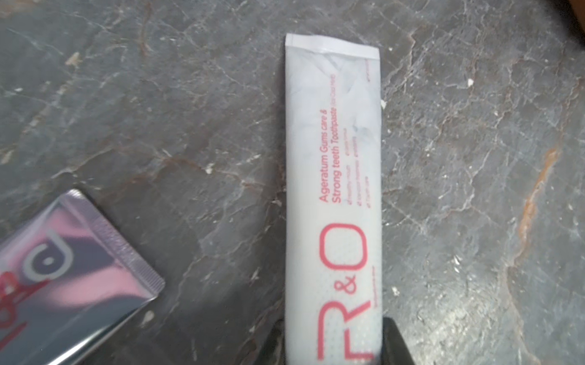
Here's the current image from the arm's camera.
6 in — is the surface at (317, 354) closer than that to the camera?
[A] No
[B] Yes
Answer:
B
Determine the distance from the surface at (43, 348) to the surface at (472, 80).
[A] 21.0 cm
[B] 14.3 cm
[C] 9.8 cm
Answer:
A
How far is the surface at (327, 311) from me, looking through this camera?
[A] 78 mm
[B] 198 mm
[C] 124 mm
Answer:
A
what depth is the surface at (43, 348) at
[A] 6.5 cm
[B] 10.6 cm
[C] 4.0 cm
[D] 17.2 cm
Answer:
B
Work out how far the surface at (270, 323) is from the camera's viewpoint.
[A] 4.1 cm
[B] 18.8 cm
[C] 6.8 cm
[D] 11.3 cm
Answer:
D
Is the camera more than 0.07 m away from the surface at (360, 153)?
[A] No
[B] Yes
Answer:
B
